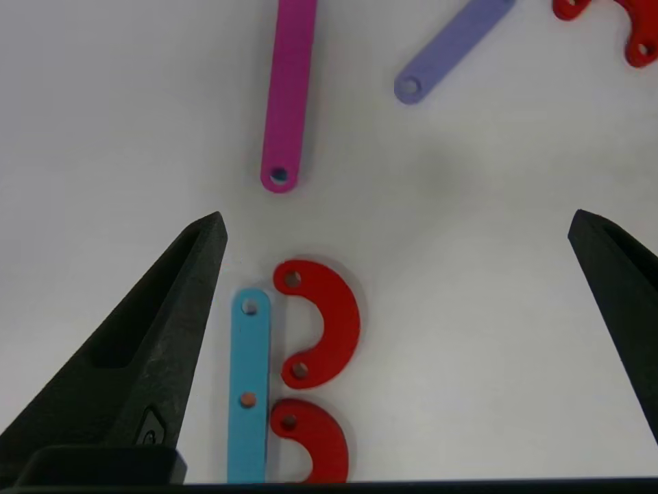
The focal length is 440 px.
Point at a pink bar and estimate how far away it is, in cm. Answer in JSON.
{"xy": [289, 90], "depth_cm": 23.0}
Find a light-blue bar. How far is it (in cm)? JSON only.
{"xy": [249, 384], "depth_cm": 23.5}
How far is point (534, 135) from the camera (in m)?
0.25
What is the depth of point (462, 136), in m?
0.25
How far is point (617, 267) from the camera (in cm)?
9.9
